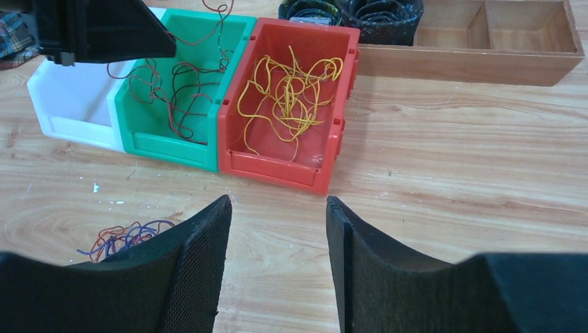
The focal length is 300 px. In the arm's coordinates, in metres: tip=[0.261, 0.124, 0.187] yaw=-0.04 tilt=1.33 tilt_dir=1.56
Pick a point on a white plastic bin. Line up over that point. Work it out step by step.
White plastic bin: at (72, 91)
Spot straight below the gripper: (303, 259)
Gap right in the picture ≈ -0.298 m
Gap up in the picture ≈ 0.208 m
Picture right, in the arm's axes = (cos(yaw), sin(yaw)) = (cos(-0.04), sin(-0.04)) = (0.999, -0.040)
Picture up, in the arm's axes = (-sin(yaw), cos(yaw)) = (0.040, 0.999)
Move = gap right × picture right + gap up × picture up = -0.298 × (0.999, -0.040) + 0.208 × (0.040, 0.999) = (-0.289, 0.220) m
New position = tip + move = (0.261, 0.124) + (-0.289, 0.220) = (-0.028, 0.344) m
Length of the move = √((-0.289)² + 0.220²) = 0.363 m
Lined up before the move (within 0.02 m)? 0.363 ≥ 0.02, so no
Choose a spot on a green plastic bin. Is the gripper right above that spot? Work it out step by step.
Green plastic bin: at (152, 141)
Spot straight below the gripper: (303, 259)
Gap right in the picture ≈ -0.165 m
Gap up in the picture ≈ 0.121 m
Picture right, in the arm's axes = (cos(yaw), sin(yaw)) = (cos(-0.04), sin(-0.04)) = (0.999, -0.040)
Picture up, in the arm's axes = (-sin(yaw), cos(yaw)) = (0.040, 0.999)
Move = gap right × picture right + gap up × picture up = -0.165 × (0.999, -0.040) + 0.121 × (0.040, 0.999) = (-0.160, 0.127) m
New position = tip + move = (0.261, 0.124) + (-0.160, 0.127) = (0.101, 0.251) m
Length of the move = √((-0.160)² + 0.127²) = 0.204 m
Lined up (within 0.02 m)? 0.204 ≥ 0.02, so no
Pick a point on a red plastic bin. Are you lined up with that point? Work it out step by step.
Red plastic bin: at (319, 41)
Spot straight below the gripper: (303, 259)
Gap right in the picture ≈ 0.027 m
Gap up in the picture ≈ 0.229 m
Picture right, in the arm's axes = (cos(yaw), sin(yaw)) = (cos(-0.04), sin(-0.04)) = (0.999, -0.040)
Picture up, in the arm's axes = (-sin(yaw), cos(yaw)) = (0.040, 0.999)
Move = gap right × picture right + gap up × picture up = 0.027 × (0.999, -0.040) + 0.229 × (0.040, 0.999) = (0.036, 0.228) m
New position = tip + move = (0.261, 0.124) + (0.036, 0.228) = (0.297, 0.352) m
Length of the move = √(0.036² + 0.228²) = 0.231 m
Lined up (within 0.02 m)? 0.231 ≥ 0.02, so no
